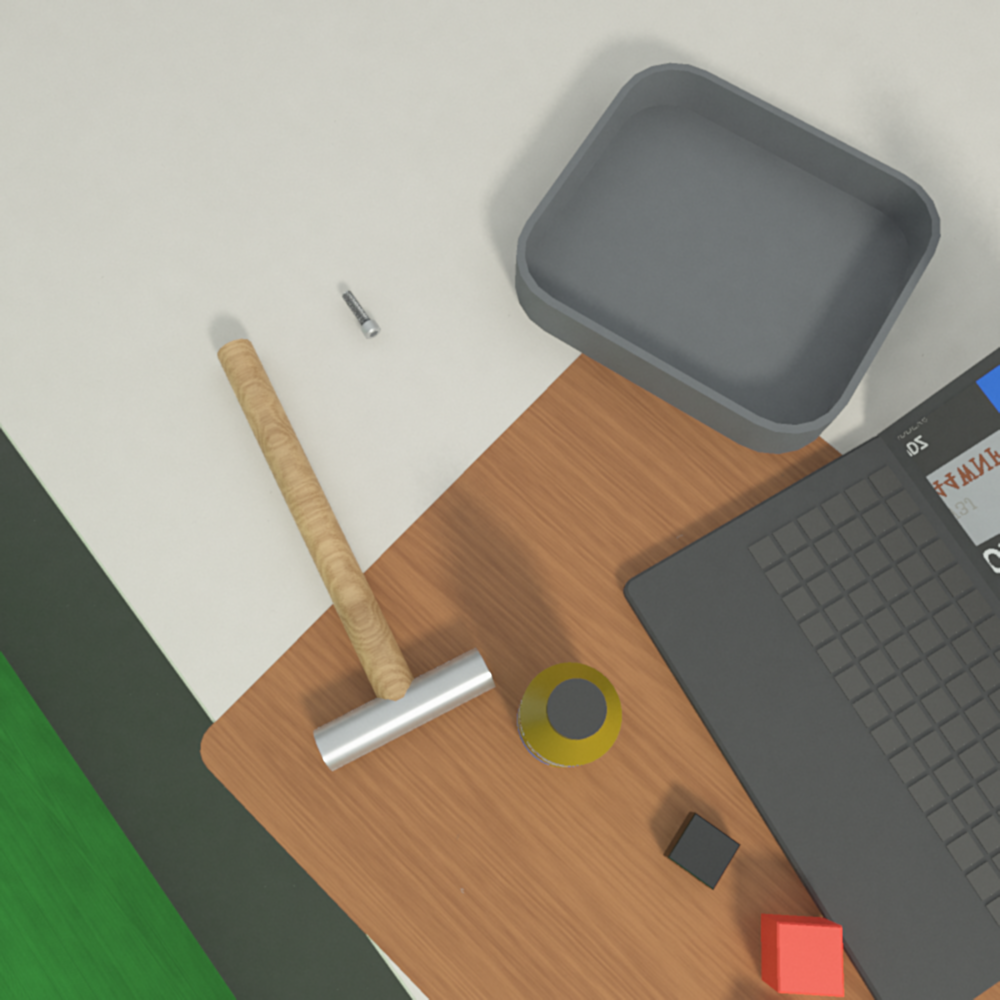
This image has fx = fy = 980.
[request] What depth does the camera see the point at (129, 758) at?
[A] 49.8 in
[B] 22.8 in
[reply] A
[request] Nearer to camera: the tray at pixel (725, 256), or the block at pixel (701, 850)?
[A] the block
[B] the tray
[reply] A
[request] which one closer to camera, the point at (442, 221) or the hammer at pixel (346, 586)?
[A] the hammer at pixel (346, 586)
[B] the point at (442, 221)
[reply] A
